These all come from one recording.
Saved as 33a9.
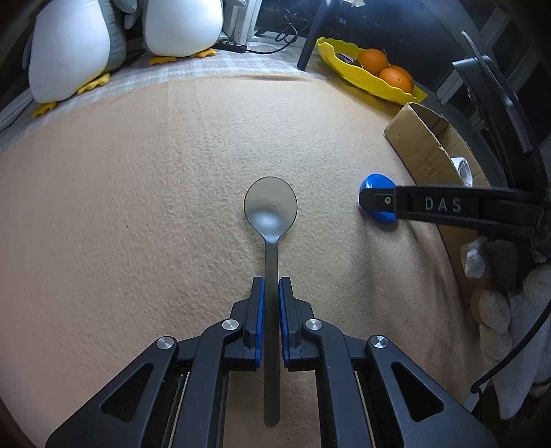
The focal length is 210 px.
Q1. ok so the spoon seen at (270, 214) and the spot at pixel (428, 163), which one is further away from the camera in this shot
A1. The spot at pixel (428, 163).

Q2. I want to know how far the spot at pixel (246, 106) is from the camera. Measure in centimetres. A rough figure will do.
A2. About 19cm.

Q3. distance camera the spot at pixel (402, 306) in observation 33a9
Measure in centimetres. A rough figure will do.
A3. About 15cm.

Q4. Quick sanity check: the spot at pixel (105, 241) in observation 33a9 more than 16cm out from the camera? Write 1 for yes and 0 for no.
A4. 0

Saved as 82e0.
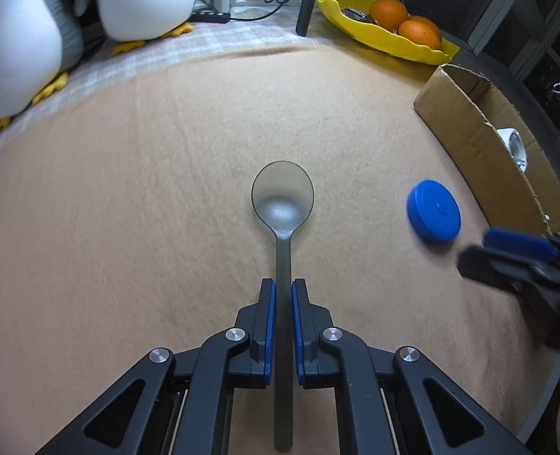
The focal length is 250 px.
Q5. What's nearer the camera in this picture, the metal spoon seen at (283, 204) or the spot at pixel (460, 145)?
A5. The metal spoon seen at (283, 204).

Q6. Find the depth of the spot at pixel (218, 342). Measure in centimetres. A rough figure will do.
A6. About 7cm.

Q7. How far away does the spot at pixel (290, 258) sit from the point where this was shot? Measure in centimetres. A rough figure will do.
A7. About 13cm.

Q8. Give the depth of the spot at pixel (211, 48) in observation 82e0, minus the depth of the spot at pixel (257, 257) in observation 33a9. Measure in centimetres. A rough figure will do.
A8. 7cm.

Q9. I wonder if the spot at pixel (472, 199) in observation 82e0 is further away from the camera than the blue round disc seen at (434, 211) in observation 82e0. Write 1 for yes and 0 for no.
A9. 1

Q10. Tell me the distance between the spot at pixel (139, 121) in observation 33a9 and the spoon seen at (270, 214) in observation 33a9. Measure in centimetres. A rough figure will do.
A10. About 16cm.

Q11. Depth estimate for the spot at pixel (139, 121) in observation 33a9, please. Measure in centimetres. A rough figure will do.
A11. About 16cm.

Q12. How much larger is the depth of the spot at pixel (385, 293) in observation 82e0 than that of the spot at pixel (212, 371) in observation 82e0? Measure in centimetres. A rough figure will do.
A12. About 8cm.

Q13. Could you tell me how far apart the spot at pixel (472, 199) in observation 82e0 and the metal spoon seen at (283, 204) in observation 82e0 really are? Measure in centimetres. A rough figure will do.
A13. About 19cm.

